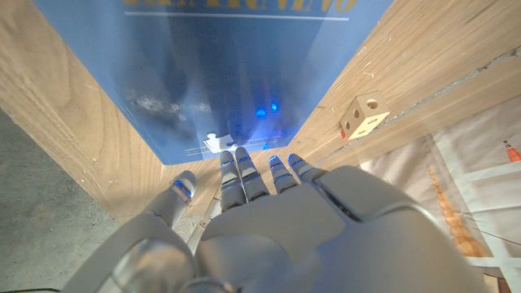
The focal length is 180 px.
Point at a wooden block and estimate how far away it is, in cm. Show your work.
Pixel: (368, 111)
Edge pixels: (351, 104), (373, 128)
Size in the image = √((373 − 351)² + (128 − 104)²) = 33 px
Real size ≈ 4.0 cm
Depth = focal length × real size / size in the image = 180 × 4.0 / 33 = 21.8 cm
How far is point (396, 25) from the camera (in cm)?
14.3
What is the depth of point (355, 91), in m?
0.213
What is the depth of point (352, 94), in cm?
21.6
